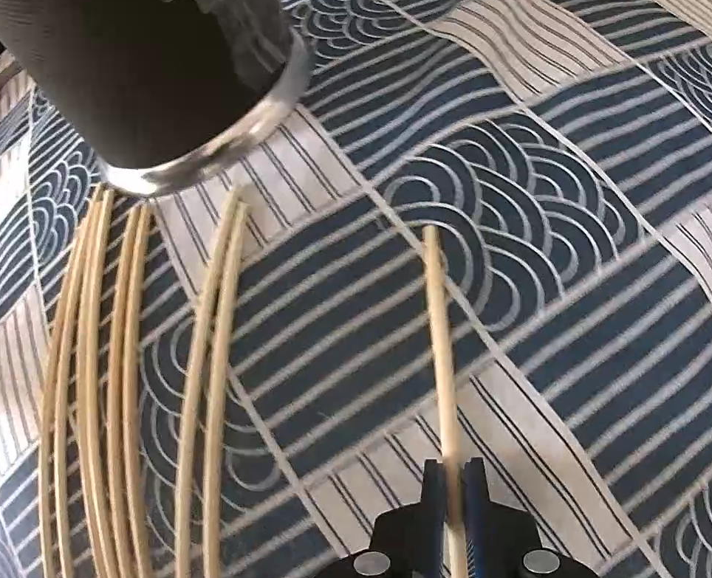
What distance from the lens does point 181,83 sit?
0.144m

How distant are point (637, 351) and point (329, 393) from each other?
9.6cm

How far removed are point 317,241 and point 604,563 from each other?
0.450ft

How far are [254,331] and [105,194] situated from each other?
4.37 inches

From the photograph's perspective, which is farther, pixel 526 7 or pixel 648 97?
pixel 526 7

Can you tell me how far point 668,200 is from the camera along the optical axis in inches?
5.40

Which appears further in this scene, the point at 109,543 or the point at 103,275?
the point at 103,275

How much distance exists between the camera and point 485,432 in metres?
0.120

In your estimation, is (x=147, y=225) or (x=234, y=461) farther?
(x=147, y=225)

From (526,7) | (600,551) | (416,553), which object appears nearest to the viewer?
(416,553)

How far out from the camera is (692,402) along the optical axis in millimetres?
109

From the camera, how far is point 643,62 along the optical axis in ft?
0.549

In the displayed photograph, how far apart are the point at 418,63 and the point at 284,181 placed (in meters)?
0.080

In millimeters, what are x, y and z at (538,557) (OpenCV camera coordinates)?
(31, 48, 66)

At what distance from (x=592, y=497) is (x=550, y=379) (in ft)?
0.122

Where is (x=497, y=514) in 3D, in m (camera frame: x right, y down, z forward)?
(0.029, 0.047, 0.083)

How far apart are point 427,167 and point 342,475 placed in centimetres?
10.8

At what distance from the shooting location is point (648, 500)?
10.1cm

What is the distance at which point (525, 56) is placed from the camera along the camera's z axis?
0.579 feet

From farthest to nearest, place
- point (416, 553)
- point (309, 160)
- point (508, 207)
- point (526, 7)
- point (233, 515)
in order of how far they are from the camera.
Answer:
point (526, 7) → point (309, 160) → point (508, 207) → point (233, 515) → point (416, 553)

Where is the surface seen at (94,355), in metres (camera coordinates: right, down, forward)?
(-0.104, 0.021, 0.156)

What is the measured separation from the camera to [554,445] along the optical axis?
0.114 meters

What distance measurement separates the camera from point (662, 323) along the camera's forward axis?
0.121 meters
